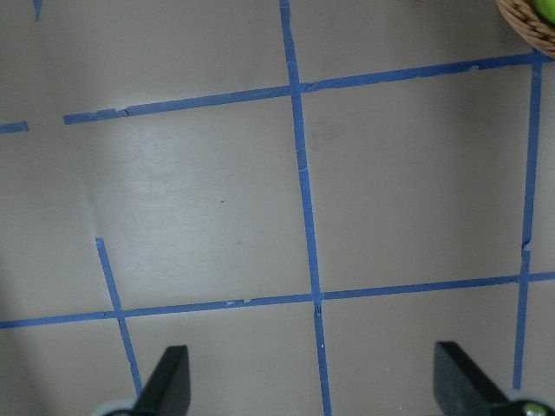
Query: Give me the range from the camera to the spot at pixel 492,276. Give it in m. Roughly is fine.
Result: It's 0.46 metres away.
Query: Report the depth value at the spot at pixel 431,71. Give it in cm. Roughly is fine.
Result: 40 centimetres or so.
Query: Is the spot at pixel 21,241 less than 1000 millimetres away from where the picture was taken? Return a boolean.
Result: true
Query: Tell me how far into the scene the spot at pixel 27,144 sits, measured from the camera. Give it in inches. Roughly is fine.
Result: That's 17 inches.
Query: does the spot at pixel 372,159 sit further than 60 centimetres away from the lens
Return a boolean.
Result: false
